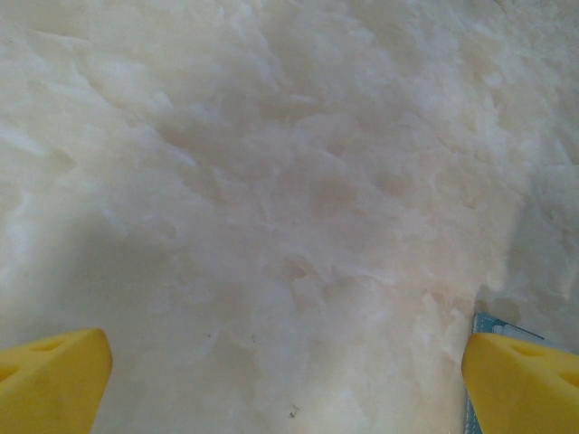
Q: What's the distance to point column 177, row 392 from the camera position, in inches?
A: Around 5.9 inches
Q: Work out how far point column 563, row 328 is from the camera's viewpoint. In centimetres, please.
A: Around 25.0 centimetres
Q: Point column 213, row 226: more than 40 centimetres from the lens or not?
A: Nope
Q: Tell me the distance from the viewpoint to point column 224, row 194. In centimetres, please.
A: Around 18.5 centimetres
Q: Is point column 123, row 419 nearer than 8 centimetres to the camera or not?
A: Nope
